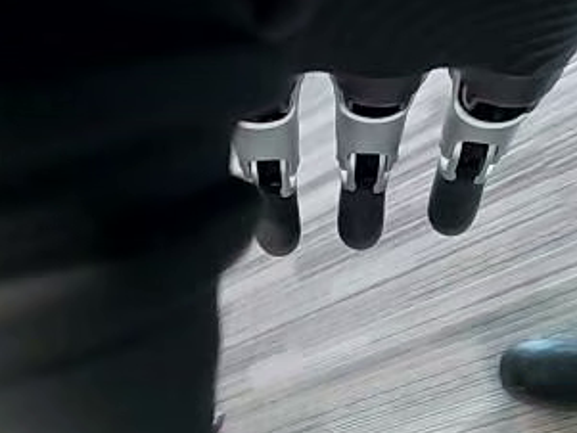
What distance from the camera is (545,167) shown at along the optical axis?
55.8cm

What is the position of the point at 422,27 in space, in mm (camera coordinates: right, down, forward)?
(16, -22, 69)

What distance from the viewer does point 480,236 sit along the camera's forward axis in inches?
22.73

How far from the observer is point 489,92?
0.100m

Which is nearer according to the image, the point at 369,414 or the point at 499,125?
the point at 499,125

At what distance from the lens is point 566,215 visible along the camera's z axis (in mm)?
535

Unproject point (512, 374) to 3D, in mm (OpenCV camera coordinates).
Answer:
(209, 148, 514)

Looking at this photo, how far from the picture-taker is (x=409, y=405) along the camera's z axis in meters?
0.580

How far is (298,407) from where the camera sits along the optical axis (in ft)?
2.149

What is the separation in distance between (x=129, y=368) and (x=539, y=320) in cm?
53.8

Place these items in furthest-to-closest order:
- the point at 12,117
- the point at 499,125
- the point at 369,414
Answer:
1. the point at 369,414
2. the point at 499,125
3. the point at 12,117

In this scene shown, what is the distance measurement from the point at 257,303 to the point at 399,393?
0.714ft

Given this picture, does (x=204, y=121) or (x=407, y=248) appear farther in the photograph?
(x=407, y=248)

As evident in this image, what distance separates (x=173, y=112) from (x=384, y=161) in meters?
0.108

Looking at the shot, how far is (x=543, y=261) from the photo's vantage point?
536 millimetres

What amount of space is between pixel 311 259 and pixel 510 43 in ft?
2.035

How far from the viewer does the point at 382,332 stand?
2.020ft

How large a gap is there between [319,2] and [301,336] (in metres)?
0.633

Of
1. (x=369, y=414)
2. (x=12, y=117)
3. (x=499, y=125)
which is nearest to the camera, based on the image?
(x=12, y=117)

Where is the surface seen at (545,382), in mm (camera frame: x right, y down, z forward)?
(230, 149, 490)

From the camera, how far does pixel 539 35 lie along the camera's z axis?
73mm

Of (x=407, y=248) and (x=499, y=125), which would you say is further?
(x=407, y=248)

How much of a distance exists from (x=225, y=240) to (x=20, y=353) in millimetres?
22
